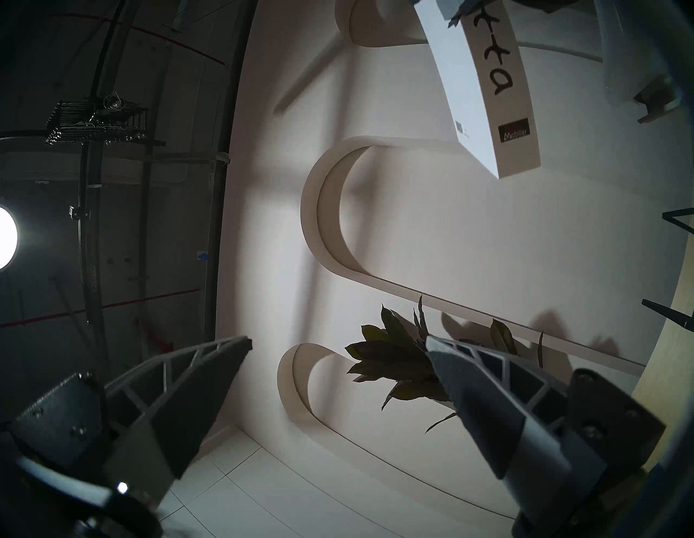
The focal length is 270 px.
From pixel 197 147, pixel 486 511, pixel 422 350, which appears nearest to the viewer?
pixel 422 350

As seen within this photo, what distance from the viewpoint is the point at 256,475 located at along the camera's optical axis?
1.846m

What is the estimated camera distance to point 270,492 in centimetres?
173.7

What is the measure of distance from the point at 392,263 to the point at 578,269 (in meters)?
0.962

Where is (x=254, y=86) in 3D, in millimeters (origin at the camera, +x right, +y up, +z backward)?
(-634, 1324, -1772)

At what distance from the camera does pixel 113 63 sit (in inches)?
86.58

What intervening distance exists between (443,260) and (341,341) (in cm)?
76.8

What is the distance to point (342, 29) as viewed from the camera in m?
1.423

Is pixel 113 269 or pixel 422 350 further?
pixel 113 269

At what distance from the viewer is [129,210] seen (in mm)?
2979

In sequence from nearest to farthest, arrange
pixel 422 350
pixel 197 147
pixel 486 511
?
pixel 422 350, pixel 486 511, pixel 197 147

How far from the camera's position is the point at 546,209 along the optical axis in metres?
1.144

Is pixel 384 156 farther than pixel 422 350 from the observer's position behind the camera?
Yes

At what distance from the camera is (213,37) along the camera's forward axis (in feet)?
9.871

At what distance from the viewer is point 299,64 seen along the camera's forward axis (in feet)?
5.100

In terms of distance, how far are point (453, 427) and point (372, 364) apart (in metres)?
0.815

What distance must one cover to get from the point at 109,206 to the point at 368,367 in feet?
11.542

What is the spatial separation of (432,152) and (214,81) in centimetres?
360.9

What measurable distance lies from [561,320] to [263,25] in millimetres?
2720

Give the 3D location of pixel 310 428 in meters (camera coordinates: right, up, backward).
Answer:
(-0.236, -1.251, -1.956)

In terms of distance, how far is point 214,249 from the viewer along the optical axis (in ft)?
7.137

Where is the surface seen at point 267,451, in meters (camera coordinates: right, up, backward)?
(-0.631, -1.590, -2.097)

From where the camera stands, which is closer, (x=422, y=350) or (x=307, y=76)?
(x=422, y=350)
